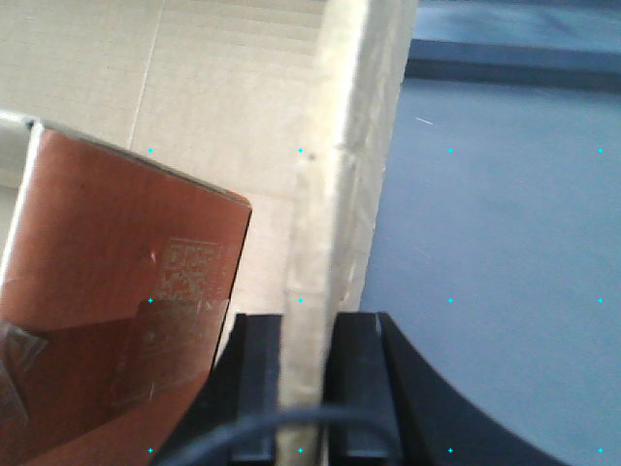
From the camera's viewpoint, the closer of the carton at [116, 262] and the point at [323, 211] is the point at [323, 211].
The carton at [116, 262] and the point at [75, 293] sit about 0.020 m from each other.
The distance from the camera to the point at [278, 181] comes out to 0.284 m.
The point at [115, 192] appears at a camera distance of 0.160 m.
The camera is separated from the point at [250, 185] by 0.284 m.
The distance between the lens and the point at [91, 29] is 0.309 m.
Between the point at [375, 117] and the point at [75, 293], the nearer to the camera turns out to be the point at [375, 117].
